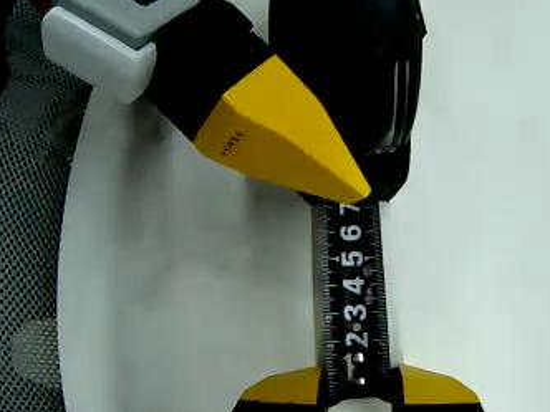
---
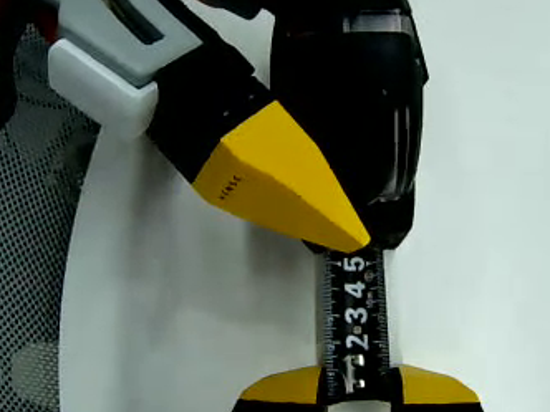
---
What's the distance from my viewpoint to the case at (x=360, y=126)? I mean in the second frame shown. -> Approx. 9 centimetres.
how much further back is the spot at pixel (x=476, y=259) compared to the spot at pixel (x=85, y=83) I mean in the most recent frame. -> Approx. 5 centimetres.
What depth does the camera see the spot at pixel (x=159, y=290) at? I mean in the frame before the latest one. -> Approx. 15 centimetres.
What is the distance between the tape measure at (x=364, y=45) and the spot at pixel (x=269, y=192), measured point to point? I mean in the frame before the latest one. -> Approx. 9 centimetres.
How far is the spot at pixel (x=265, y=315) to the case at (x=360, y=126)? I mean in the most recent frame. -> Approx. 9 centimetres.
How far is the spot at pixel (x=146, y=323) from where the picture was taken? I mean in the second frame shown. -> Approx. 15 centimetres.
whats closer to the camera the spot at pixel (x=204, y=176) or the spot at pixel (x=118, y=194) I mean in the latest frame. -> The spot at pixel (x=204, y=176).
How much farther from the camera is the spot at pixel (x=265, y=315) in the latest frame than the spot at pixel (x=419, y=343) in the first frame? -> 2 centimetres.
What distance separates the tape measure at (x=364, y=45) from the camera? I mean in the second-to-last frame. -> Approx. 8 centimetres.
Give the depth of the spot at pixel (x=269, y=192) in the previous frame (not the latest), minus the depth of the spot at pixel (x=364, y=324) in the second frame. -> 5 centimetres.
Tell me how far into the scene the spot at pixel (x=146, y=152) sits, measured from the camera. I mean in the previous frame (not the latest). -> Approx. 18 centimetres.
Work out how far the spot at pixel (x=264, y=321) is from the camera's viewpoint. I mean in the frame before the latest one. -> Approx. 14 centimetres.
